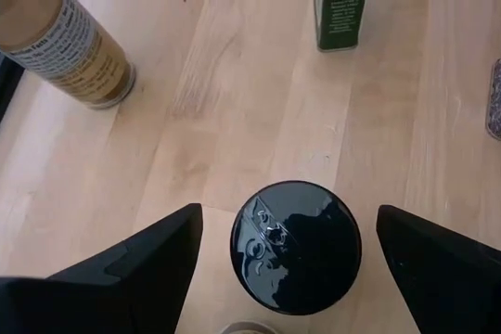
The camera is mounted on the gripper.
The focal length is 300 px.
In this shot, which object is farther from the gripper's fingertips, the black lid or the green tin located at (340, 23)?
The green tin.
If the tan jar were picked up and set down at the green tin located at (340, 23), which way would it have moved across the image: left or right?
Right.
In this photo, which way must the tan jar travel vertically to reach the black lid: up or down?
Down.
If the tan jar is the reference, is the black lid closer to the camera or farther away?
Closer.
